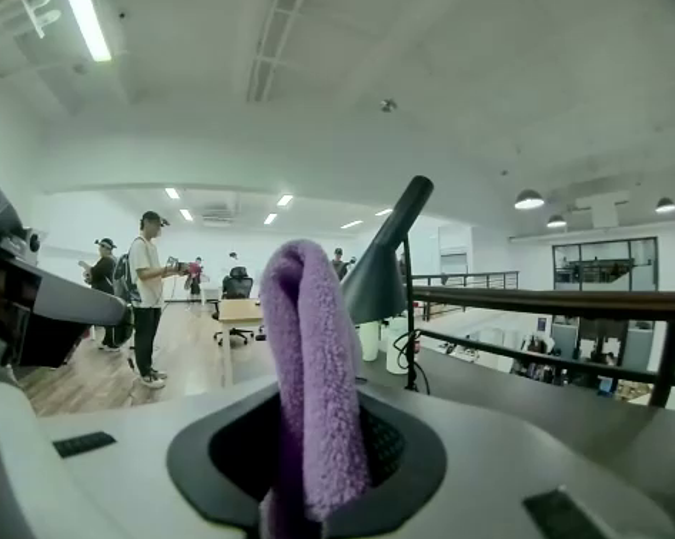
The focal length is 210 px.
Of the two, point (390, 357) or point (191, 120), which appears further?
point (191, 120)

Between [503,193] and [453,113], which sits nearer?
[453,113]

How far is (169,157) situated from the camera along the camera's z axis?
6.129 ft

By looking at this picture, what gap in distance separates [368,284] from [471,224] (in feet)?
16.89

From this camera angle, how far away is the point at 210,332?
3.42m

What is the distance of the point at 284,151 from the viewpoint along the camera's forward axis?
251.2cm

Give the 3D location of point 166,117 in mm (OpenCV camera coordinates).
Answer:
(-2020, -1872, 1786)

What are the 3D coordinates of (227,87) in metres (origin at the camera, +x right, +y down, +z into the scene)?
(-1.286, -2.261, 1.952)

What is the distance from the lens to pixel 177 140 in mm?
1896

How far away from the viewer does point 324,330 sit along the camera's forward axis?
3.07 inches

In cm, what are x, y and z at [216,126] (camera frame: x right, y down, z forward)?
(-144.5, -178.0, 208.9)

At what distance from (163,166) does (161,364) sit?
237.4 cm

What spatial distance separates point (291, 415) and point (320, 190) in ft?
9.79

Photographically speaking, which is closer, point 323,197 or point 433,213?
point 323,197

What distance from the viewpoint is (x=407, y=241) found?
36.7 centimetres

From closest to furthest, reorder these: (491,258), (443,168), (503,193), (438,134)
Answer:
(438,134)
(443,168)
(503,193)
(491,258)

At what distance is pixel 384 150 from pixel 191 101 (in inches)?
110.99

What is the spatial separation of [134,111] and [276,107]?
1845 mm

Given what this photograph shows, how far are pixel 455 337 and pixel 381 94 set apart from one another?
10.163 ft

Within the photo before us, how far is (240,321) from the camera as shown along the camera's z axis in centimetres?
147.1

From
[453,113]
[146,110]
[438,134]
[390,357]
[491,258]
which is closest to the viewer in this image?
[390,357]

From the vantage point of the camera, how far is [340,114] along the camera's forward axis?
108.37 inches

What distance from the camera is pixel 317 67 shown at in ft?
6.73
